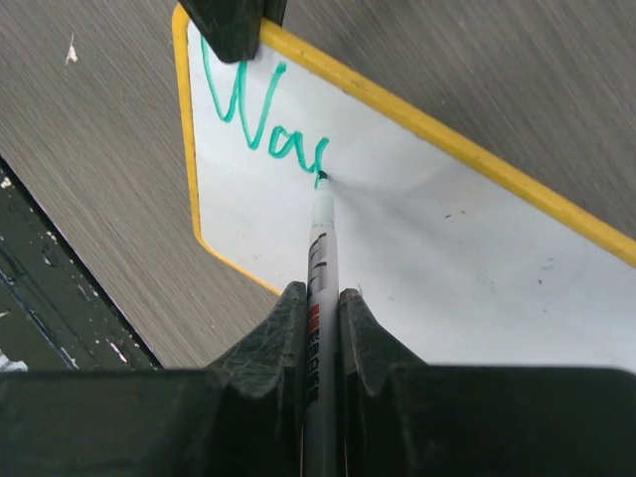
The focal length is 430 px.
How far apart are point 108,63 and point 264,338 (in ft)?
1.05

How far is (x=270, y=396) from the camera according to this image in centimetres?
5.7

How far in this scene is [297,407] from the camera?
0.10 m

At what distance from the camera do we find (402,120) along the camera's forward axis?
139mm

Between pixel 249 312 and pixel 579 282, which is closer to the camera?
pixel 579 282

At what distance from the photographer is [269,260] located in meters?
0.27

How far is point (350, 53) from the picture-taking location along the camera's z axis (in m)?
0.31

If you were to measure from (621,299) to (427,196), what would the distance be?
82 millimetres

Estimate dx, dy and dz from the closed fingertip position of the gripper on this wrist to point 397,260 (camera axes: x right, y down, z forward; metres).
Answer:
(0.034, -0.010, 0.048)

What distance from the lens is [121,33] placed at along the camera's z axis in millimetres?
328

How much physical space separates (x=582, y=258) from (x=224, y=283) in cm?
26.1

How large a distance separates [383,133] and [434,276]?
0.08m

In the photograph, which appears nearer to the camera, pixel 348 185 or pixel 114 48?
pixel 348 185

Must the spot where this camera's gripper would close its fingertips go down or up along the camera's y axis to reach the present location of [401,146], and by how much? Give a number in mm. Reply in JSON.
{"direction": "up", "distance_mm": 51}

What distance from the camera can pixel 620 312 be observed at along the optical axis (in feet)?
0.52

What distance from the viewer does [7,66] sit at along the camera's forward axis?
1.124ft

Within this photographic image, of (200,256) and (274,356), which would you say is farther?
(200,256)

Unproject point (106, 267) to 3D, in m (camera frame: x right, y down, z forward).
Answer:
(-0.173, 0.024, 0.357)

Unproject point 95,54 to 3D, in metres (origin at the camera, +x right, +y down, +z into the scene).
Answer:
(-0.169, -0.140, 0.333)

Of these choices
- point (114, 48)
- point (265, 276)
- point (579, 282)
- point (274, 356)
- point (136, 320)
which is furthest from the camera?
point (136, 320)

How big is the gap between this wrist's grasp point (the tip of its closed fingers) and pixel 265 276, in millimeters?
151

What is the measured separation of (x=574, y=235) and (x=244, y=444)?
0.14 meters

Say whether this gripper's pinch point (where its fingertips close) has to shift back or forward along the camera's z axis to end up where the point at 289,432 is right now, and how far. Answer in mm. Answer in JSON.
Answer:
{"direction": "back", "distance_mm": 71}

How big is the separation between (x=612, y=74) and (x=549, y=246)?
0.21 metres

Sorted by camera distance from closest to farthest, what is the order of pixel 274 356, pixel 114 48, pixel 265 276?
1. pixel 274 356
2. pixel 265 276
3. pixel 114 48

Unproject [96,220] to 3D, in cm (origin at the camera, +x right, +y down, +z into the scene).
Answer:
(-17.8, -1.5, 35.2)

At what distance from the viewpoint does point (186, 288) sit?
35.1cm
